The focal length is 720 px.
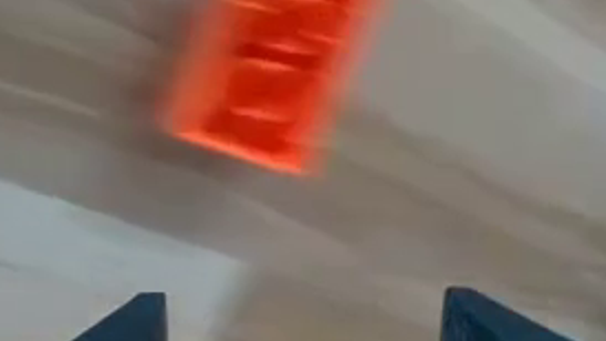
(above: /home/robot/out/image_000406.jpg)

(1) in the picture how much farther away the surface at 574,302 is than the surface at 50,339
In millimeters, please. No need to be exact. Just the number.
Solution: 79
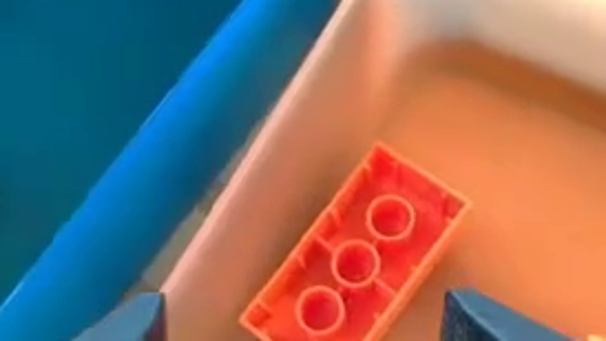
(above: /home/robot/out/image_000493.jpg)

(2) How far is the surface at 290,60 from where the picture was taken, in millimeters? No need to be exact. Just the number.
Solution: 233
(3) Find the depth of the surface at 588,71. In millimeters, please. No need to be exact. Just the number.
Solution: 218
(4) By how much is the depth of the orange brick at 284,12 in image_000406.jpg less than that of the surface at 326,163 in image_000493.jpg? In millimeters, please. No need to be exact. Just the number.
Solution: 52
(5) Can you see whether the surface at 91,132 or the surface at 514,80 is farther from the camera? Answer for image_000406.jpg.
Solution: surface at 514,80
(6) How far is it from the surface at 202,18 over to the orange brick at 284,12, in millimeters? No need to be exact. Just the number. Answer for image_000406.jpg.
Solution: 24
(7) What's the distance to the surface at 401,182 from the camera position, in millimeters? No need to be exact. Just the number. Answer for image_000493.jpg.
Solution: 211
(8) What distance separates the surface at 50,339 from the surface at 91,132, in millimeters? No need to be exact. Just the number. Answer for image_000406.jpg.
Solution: 56
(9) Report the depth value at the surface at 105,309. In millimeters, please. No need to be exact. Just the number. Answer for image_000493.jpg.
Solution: 221
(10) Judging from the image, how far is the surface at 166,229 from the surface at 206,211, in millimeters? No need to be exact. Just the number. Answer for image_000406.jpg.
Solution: 12
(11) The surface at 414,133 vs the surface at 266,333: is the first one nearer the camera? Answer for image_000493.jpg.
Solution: no
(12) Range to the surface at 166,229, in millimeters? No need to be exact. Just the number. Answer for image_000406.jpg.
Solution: 186
